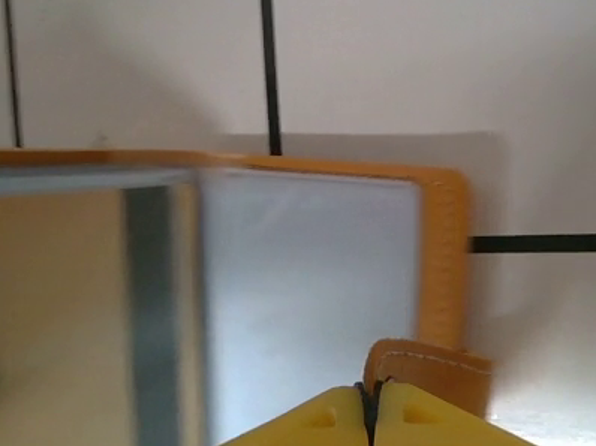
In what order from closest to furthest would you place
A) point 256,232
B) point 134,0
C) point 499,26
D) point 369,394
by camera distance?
1. point 369,394
2. point 499,26
3. point 256,232
4. point 134,0

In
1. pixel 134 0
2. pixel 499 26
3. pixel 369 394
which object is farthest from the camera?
pixel 134 0

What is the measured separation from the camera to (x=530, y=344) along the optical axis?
131mm

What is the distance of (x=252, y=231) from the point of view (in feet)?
0.514

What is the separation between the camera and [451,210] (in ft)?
0.441

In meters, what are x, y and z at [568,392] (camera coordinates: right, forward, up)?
(0.061, 0.128, -0.038)

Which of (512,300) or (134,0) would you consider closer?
(512,300)

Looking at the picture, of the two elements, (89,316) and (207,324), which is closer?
(89,316)

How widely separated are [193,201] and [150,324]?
0.033 metres

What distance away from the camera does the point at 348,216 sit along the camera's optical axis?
0.145 m

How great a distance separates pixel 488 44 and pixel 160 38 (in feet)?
0.312

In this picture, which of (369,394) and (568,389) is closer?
(369,394)

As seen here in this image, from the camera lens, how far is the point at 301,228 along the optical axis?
15.0 centimetres

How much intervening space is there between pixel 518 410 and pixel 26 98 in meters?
0.179

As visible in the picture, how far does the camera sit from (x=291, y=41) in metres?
0.154

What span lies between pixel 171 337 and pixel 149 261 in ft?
0.070

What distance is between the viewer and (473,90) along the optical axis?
13.2cm

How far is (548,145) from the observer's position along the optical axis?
0.410 feet

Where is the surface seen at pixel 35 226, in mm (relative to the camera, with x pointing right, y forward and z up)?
(-54, 129, -1)

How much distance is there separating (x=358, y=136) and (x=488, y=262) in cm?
4.4

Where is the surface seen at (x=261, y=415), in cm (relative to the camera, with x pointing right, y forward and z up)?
(-0.9, 16.1, -5.1)

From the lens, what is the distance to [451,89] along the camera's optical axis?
0.135 metres
